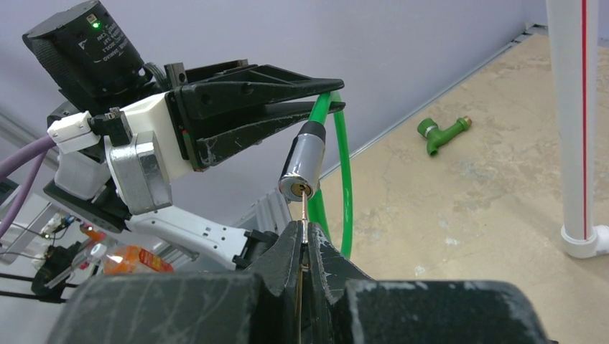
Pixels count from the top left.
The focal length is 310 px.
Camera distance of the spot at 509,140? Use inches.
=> It's roughly 22.1 in from the lens.
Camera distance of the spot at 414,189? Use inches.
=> It's roughly 23.9 in from the lens.
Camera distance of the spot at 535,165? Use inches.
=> It's roughly 19.8 in from the lens.
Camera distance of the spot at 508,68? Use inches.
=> It's roughly 26.5 in from the lens.
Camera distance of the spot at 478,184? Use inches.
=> It's roughly 21.2 in from the lens.
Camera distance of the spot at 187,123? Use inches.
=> It's roughly 8.4 in from the lens.
